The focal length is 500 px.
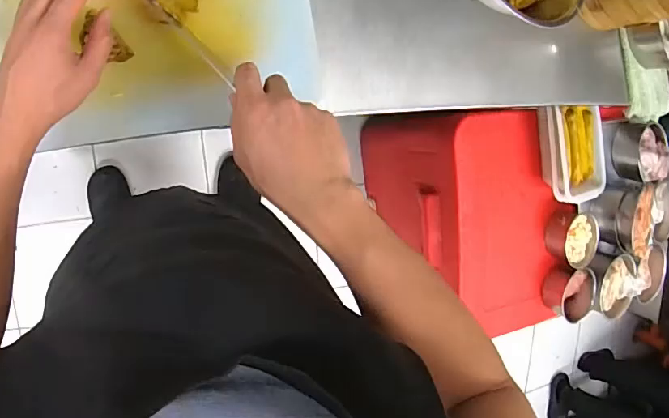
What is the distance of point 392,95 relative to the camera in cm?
57.5

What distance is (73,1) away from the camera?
1.017 ft

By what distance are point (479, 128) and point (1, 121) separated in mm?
862

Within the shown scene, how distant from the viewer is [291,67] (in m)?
0.505

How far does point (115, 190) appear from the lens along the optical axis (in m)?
1.224

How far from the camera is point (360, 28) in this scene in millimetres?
556

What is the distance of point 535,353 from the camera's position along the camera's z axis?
1895 millimetres

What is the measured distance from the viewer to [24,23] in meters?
0.304

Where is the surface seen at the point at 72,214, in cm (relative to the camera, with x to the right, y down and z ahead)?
(-69.6, 1.2, 120.0)

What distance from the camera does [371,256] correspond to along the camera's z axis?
0.381 meters

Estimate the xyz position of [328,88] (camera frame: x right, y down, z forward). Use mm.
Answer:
(-3, -132, 549)

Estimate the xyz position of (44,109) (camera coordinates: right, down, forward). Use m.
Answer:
(-0.211, -0.078, 0.321)

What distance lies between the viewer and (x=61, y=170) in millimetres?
1160
